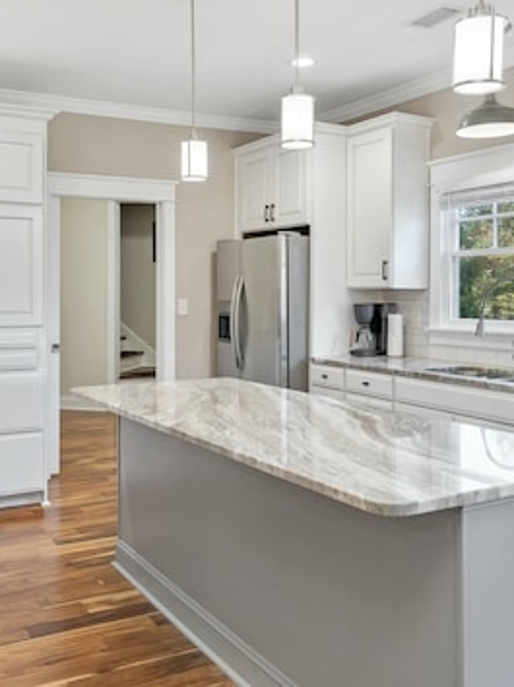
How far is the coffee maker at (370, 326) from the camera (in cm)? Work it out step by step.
Endpoints: (373, 302), (373, 355)
Actual span ≈ 35.6 cm
Span in the image = 355 - 302 = 53 px
Focal length ≈ 750 px
Distance = focal length * actual span / span in the image = 750 * 35.6 / 53 = 503.8 cm
